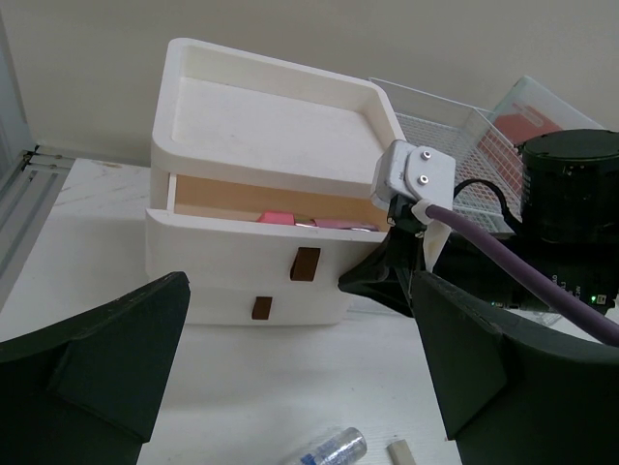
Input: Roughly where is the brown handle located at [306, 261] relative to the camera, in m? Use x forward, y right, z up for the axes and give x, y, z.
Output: (0.328, -0.005, -0.020)
